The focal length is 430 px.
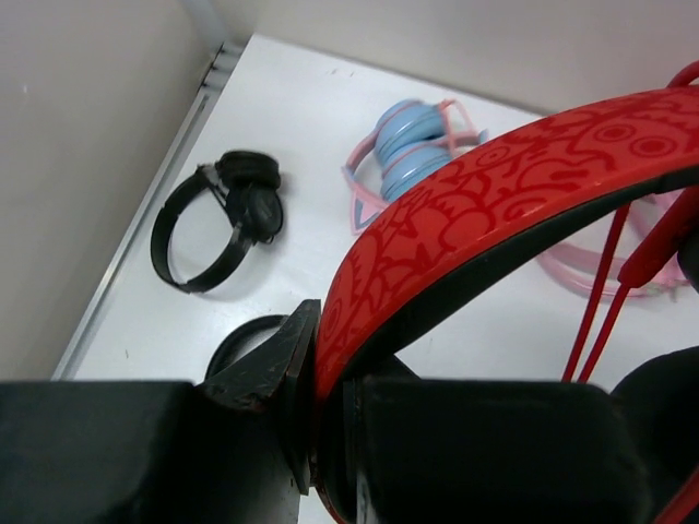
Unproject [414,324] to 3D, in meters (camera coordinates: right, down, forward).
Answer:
(0.013, 0.011, 0.083)

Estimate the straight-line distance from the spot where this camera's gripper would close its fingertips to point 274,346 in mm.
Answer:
49

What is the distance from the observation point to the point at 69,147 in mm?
456

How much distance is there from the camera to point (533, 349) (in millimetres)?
465

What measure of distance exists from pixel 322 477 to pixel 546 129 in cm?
8.9

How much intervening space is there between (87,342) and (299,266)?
0.889 feet

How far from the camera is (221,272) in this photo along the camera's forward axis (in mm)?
448

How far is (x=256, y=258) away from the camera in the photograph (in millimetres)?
514

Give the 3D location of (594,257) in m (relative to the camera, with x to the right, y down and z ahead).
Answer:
(0.246, -0.009, 0.426)

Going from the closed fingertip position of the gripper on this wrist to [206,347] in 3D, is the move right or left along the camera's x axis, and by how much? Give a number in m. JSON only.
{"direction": "left", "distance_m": 0.158}

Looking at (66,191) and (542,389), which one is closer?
(542,389)

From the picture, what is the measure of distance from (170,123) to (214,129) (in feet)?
0.245

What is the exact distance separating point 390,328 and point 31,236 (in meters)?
0.504

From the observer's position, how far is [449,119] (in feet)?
1.576

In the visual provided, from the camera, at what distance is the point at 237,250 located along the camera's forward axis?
452 mm

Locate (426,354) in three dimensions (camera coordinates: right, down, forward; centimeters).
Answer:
(8.5, 9.7, 47.2)

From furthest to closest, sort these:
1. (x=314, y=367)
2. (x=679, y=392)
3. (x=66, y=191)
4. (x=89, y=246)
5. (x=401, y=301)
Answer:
(x=89, y=246) → (x=66, y=191) → (x=679, y=392) → (x=314, y=367) → (x=401, y=301)

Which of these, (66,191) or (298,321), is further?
(66,191)

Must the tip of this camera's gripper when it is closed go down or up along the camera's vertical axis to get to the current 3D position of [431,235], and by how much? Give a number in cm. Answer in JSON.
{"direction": "up", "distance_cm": 2.2}

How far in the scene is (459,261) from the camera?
0.238 feet

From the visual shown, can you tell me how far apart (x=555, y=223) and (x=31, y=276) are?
54.7cm

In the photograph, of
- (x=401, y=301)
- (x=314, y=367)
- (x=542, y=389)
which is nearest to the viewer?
(x=542, y=389)

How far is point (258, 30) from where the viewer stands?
586 millimetres

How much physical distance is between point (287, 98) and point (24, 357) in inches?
17.49

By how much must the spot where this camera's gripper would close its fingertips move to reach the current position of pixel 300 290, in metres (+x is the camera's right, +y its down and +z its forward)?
(-0.050, 0.012, 0.351)

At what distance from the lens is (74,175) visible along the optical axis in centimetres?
47.2

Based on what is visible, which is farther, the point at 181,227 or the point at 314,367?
the point at 181,227
